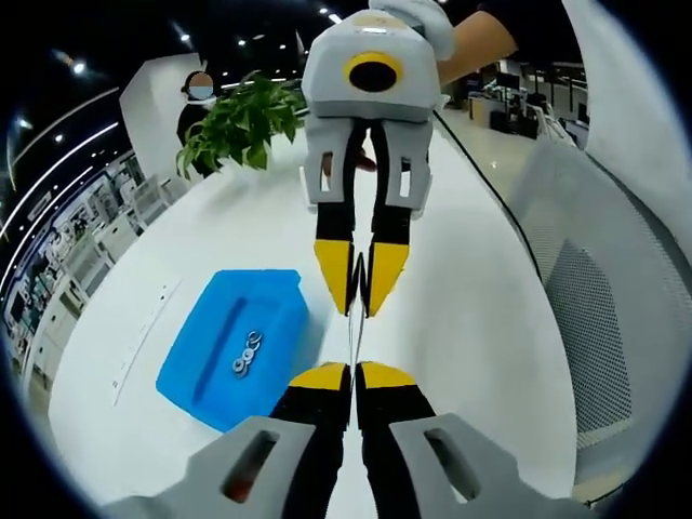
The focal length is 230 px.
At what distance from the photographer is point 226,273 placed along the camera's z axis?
9.65 inches

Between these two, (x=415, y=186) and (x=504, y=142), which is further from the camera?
(x=504, y=142)

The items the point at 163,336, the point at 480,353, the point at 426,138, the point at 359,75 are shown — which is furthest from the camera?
the point at 163,336

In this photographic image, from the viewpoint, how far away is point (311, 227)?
382 millimetres

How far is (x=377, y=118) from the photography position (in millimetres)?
124

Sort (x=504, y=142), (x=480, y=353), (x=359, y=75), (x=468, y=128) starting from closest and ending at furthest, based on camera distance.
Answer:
(x=359, y=75) < (x=480, y=353) < (x=504, y=142) < (x=468, y=128)

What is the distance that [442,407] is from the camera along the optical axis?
14.8cm

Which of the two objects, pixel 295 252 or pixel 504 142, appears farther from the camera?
pixel 504 142

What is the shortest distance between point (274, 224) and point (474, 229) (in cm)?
35.0

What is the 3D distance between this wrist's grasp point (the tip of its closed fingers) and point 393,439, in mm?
69

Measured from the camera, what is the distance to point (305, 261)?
0.318 m

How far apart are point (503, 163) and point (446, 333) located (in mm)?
3527

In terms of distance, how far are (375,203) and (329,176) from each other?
3.3 cm

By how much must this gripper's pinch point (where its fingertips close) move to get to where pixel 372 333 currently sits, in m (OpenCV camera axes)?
(0.018, 0.014, 0.101)

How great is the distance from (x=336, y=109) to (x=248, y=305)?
246mm

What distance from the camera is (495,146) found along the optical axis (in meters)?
3.151

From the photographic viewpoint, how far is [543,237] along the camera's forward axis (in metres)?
0.268

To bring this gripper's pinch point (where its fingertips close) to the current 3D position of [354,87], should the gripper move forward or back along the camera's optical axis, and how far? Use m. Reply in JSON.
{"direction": "back", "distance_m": 0.026}

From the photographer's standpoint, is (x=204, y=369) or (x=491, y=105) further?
(x=491, y=105)

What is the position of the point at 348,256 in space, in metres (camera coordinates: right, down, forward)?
(-0.001, -0.002, 0.129)

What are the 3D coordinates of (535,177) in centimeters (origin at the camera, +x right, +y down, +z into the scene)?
(30.0, -13.4, 26.2)

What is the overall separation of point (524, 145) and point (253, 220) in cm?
513.8

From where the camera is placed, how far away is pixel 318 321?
0.780 ft

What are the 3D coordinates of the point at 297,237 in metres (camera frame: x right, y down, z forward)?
(-0.087, -0.038, 0.368)

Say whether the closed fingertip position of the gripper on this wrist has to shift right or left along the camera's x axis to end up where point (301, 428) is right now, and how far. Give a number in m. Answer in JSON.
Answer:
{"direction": "left", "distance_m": 0.018}

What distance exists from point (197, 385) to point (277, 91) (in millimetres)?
666

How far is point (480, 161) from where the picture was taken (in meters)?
2.694
